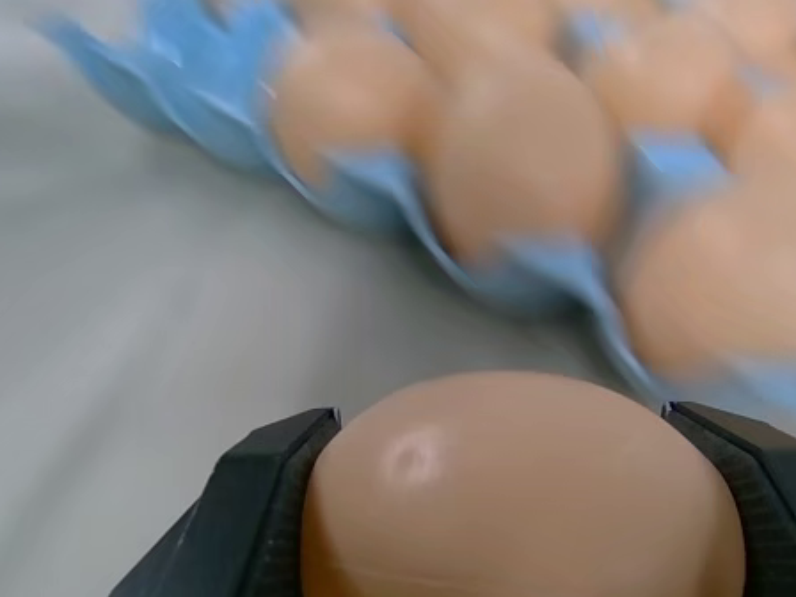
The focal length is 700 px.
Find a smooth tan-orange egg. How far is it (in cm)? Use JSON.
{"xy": [523, 567], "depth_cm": 6.7}
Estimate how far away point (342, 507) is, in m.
0.074
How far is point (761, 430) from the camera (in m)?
0.084
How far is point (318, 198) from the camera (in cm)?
16.5
